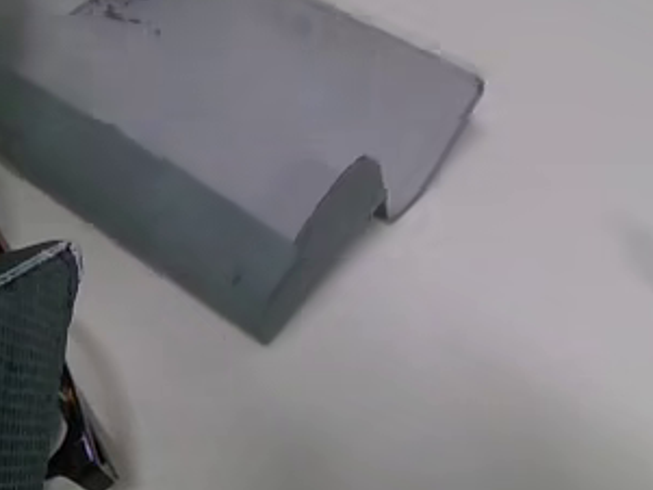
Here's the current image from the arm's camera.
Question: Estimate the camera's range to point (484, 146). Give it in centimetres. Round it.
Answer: 30 cm

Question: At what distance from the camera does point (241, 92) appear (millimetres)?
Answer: 300 mm

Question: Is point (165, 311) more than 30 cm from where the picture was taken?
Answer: no

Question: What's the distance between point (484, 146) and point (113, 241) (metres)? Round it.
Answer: 0.13 m

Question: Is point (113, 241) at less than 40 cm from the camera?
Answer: yes

